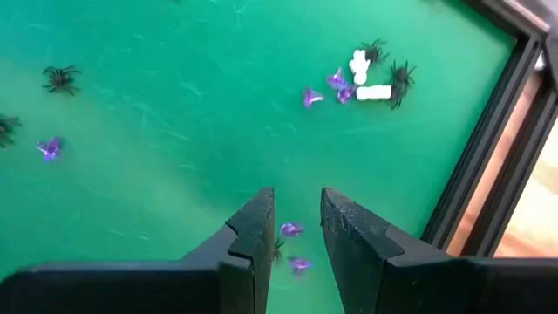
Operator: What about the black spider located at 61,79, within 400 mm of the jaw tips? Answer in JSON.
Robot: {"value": true}
